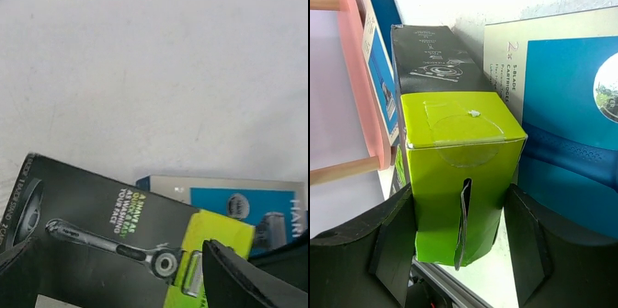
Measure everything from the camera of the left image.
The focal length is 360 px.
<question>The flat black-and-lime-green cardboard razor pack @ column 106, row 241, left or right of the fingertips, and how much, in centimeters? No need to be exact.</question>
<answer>left: 2cm</answer>
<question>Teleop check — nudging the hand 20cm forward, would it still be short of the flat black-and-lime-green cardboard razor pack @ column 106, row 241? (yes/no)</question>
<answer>no</answer>
